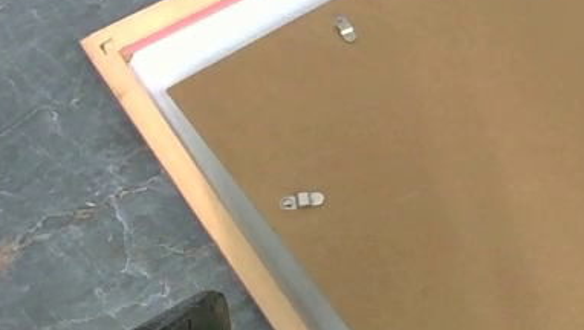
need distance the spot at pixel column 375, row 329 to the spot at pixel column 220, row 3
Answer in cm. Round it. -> Straight line: 22 cm.
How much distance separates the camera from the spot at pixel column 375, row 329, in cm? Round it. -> The spot at pixel column 375, row 329 sits about 32 cm away.
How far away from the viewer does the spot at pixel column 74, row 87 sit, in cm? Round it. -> Depth: 41 cm.
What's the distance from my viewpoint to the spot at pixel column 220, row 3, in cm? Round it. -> Maybe 42 cm.
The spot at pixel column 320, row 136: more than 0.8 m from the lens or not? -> no
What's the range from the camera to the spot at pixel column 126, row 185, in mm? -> The depth is 400 mm.
